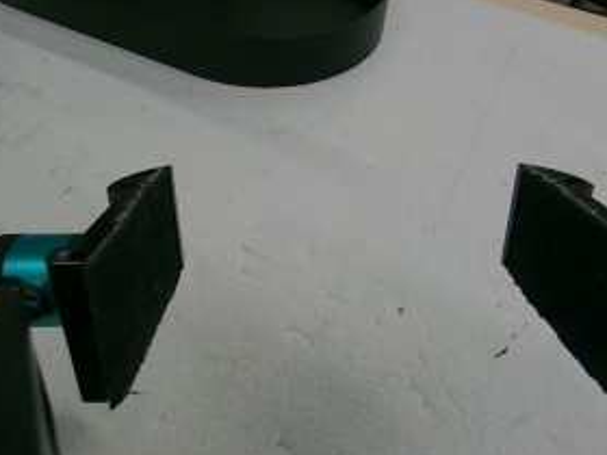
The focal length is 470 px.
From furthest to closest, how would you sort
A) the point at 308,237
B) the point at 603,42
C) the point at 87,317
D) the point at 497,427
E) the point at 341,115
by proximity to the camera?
the point at 603,42 > the point at 341,115 > the point at 308,237 > the point at 497,427 > the point at 87,317

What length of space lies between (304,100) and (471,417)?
17.0 centimetres

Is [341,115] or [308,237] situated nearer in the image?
[308,237]

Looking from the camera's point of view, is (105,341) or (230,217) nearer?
(105,341)

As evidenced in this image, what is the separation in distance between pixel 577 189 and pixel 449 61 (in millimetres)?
210

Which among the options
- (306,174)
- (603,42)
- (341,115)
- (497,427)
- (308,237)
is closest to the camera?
(497,427)

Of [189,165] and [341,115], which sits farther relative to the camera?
[341,115]

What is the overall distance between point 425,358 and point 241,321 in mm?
65

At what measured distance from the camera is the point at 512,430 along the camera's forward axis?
0.489 feet

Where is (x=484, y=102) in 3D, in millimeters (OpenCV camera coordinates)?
(99, -68, 255)

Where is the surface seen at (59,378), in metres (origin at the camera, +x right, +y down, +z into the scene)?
(-0.079, 0.049, 0.153)

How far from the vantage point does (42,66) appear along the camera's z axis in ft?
0.85

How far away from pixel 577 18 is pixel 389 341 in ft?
1.00

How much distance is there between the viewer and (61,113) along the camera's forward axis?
235 millimetres

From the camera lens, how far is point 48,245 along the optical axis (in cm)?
8.4

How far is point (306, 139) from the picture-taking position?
0.23 metres

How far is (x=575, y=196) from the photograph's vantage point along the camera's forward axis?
89mm

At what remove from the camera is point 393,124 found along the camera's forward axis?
0.24 metres

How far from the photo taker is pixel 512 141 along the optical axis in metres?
0.23

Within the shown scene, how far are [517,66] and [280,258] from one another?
19.8 cm

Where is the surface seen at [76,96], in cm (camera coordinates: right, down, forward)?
(-11.8, -6.8, 24.4)

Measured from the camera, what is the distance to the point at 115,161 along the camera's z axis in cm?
21.5

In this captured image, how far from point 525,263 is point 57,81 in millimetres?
249
